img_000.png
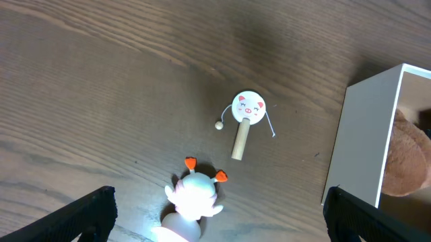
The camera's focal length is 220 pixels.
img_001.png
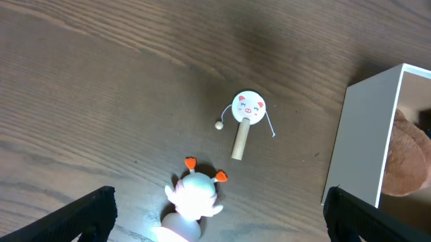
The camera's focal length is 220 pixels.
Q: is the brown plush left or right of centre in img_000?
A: Right
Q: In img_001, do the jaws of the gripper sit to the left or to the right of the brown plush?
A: Left
